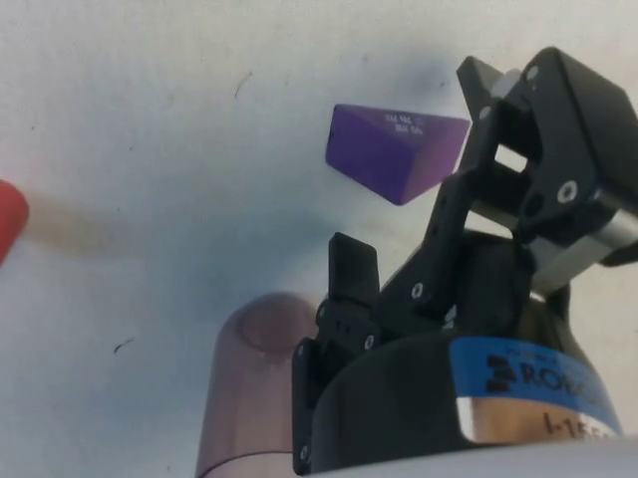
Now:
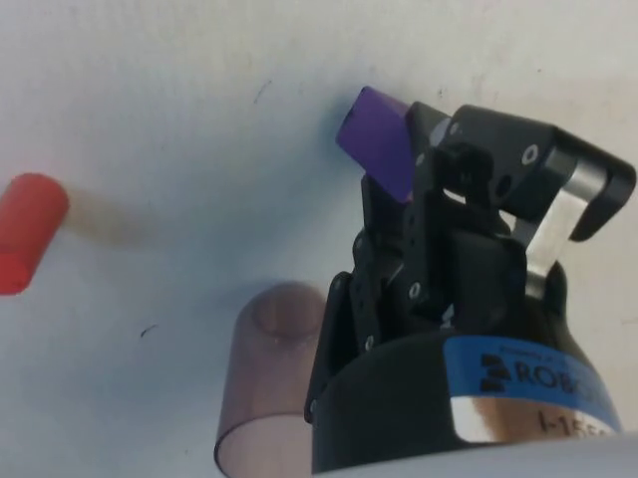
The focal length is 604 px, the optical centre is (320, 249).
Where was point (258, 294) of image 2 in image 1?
[243, 305]
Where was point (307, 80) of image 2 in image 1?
[293, 71]
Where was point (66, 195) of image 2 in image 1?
[25, 201]
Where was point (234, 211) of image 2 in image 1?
[214, 217]
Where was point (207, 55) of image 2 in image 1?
[179, 43]
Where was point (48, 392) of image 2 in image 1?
[17, 412]
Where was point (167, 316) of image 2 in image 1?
[144, 330]
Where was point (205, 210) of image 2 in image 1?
[182, 216]
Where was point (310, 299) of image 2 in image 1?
[300, 310]
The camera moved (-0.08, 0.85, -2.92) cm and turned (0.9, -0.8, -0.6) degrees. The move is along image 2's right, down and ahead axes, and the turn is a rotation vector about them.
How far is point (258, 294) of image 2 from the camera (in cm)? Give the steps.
Match in image 1: (243, 305)
Lens distortion: small
Corrected for the turn = (243, 305) rotated by (-0.9, 0.8, 0.6) degrees = (251, 314)
Shift in y = 314 - 294 = 20 px
Pixels from centre = 314 - 249 = 65 px
Depth = (focal length · move down - pixels from centre · move ahead) / shift = (604 · 0.85 - 65 · (-2.92)) / 20 = (513.4 - (-189.8)) / 20 = 703.2 / 20 = 35.2 cm
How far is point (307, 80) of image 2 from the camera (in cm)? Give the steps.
Match in image 1: (293, 71)
Lens distortion: small
Corrected for the turn = (293, 71) rotated by (-0.9, 0.8, 0.6) degrees = (303, 81)
Shift in x = 303 - 307 = -4 px, too small to triangulate
Depth by eye ≈ 27.0 cm
